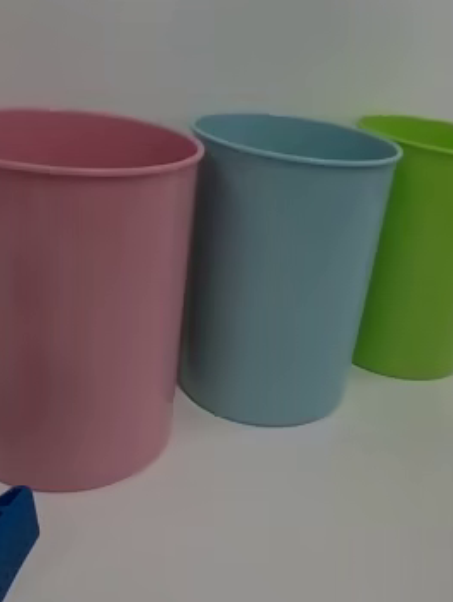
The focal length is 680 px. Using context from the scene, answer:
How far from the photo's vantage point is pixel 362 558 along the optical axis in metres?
0.41

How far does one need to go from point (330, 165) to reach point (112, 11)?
7.98 inches

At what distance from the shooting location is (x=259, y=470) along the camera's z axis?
485 mm

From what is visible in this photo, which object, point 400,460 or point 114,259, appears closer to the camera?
point 114,259

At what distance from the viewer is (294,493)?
464 mm

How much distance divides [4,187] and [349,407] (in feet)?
1.11

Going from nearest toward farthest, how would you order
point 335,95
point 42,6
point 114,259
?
point 114,259 < point 42,6 < point 335,95

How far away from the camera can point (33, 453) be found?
43.8 cm

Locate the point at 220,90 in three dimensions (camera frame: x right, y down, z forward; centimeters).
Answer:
(-0.4, -17.4, 56.1)

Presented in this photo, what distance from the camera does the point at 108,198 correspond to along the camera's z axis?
0.37 meters

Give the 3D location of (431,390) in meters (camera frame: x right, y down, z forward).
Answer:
(0.188, 0.082, 0.602)

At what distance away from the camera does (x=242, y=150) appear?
44.1cm

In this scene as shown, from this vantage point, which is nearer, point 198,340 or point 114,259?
point 114,259

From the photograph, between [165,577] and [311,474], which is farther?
[311,474]

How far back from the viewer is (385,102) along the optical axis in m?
0.64

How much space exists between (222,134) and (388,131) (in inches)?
6.89

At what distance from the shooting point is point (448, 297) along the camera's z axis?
567mm

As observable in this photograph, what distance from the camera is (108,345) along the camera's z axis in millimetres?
411

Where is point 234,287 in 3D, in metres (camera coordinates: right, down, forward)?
(0.006, -0.010, 0.486)

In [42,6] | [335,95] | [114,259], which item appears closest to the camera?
[114,259]

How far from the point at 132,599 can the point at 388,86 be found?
1.630ft

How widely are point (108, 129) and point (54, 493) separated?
25.2 centimetres

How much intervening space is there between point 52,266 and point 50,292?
0.053 ft
